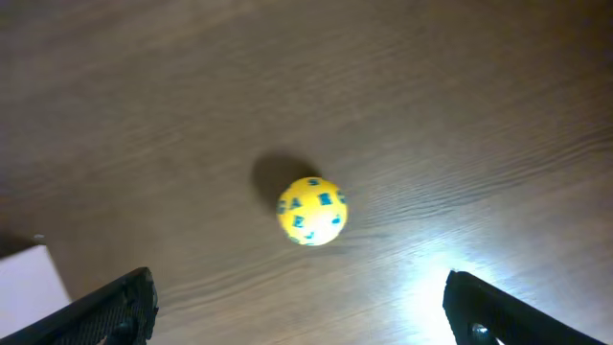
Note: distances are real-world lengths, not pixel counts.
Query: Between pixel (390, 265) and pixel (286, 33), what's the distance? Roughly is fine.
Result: 28 cm
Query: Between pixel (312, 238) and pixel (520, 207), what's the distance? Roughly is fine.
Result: 25 cm
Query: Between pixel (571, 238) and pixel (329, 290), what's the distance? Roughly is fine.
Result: 29 cm
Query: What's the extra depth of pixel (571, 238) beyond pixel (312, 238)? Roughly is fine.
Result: 8 cm
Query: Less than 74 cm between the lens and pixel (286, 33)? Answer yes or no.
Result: yes
